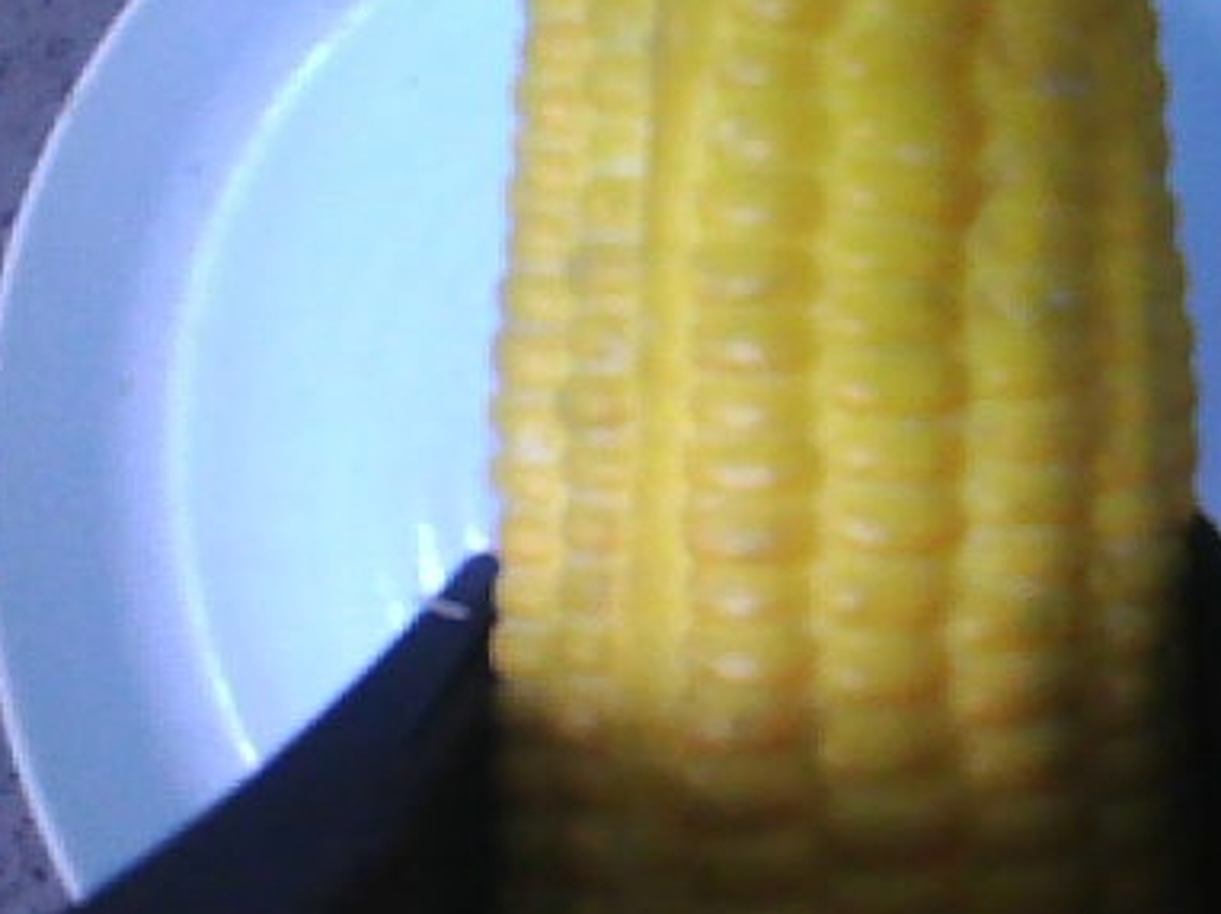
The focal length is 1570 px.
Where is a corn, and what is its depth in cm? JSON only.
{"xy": [845, 346], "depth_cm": 8.5}
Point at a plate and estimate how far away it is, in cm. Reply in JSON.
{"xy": [234, 397], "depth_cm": 20.7}
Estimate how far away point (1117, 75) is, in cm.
9.5
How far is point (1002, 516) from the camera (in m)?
0.085
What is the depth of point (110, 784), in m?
0.192
